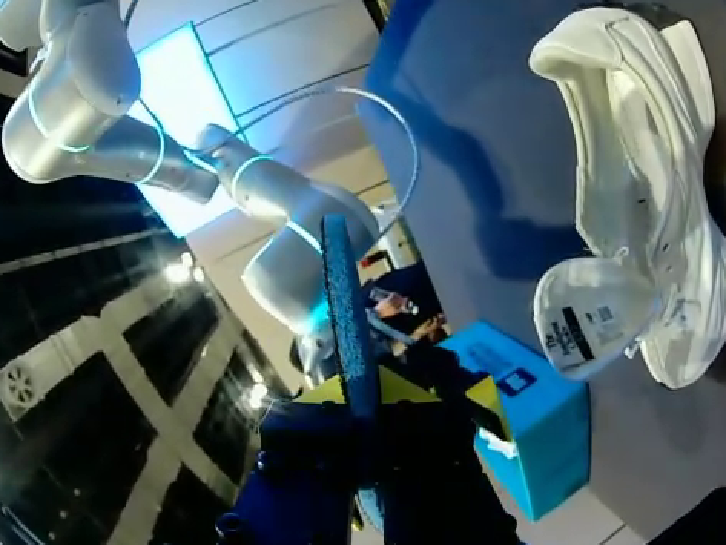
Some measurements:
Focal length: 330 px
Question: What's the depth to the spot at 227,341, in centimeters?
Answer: around 636.1 cm

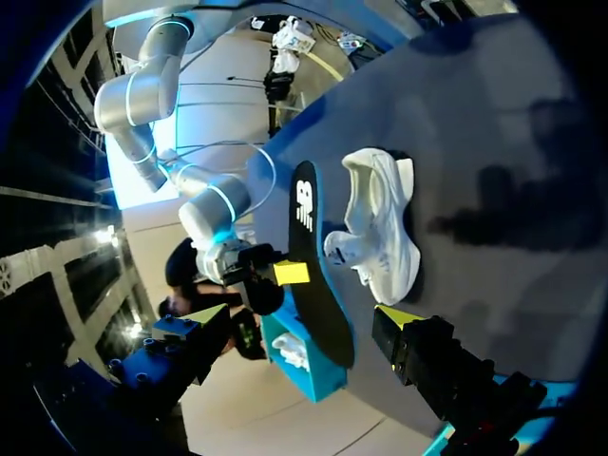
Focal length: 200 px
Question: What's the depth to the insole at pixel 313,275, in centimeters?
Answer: around 20.8 cm

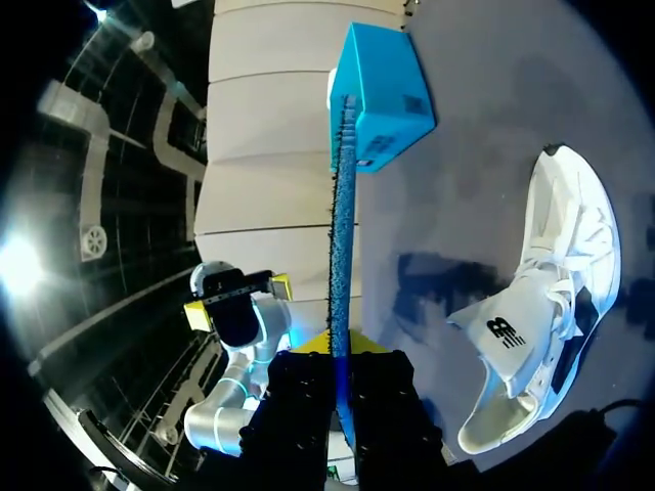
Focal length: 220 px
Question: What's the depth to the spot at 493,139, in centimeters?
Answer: around 20.5 cm

